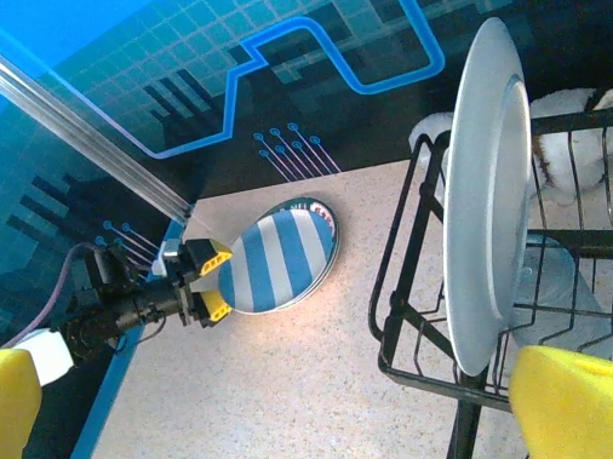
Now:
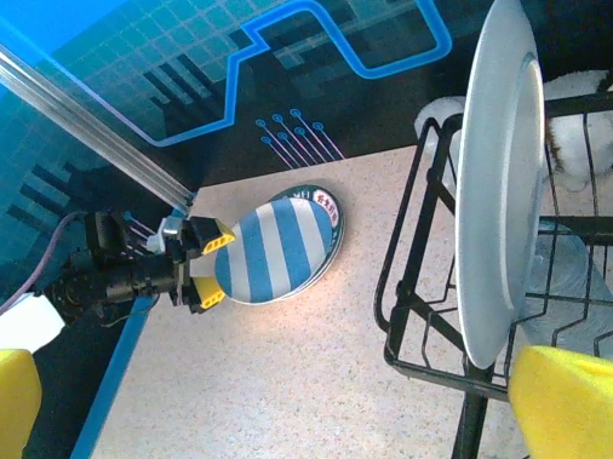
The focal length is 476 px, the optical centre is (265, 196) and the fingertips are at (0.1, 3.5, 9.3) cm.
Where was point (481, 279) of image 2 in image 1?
[469, 288]
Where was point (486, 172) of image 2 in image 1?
[473, 187]
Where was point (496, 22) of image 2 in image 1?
[481, 46]
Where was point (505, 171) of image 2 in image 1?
[491, 186]
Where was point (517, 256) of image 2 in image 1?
[505, 267]
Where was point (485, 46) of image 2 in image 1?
[471, 68]
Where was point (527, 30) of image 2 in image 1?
[512, 53]
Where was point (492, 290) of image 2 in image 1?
[480, 299]
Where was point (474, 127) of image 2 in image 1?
[461, 145]
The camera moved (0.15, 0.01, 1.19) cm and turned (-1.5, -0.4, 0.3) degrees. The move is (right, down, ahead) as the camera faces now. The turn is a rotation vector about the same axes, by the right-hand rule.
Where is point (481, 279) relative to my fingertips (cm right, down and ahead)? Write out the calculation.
In image 1: (469, 288)
Lens distortion: small
Without the rotation = (469, 288) rotated by (1.5, 0.4, -0.3) degrees = (472, 274)
Shift in x = 472 - 481 = -9 px, too small to triangulate
Depth ≈ 20.6 cm
Right of the camera = (x - centre x) · depth / focal length = (481 - 265) · 20.6 / 476 = 9.3 cm
Down from the camera = (y - centre y) · depth / focal length = (279 - 196) · 20.6 / 476 = 3.6 cm
Offset = (right, down, depth) - fingertips = (9.3, 3.6, 20.6) - (0.1, 3.5, 9.3) = (9.2, 0.1, 11.3) cm
Between the fingers? no
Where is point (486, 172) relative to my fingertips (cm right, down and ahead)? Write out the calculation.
In image 1: (473, 187)
Lens distortion: small
Without the rotation = (473, 187) rotated by (1.5, 0.4, -0.3) degrees = (477, 173)
Shift in x = 477 - 486 = -9 px, too small to triangulate
Depth ≈ 19.6 cm
Right of the camera = (x - centre x) · depth / focal length = (486 - 265) · 19.6 / 476 = 9.1 cm
Down from the camera = (y - centre y) · depth / focal length = (172 - 196) · 19.6 / 476 = -1.0 cm
Offset = (right, down, depth) - fingertips = (9.1, -1.0, 19.6) - (0.1, 3.5, 9.3) = (9.0, -4.5, 10.3) cm
Between the fingers? no
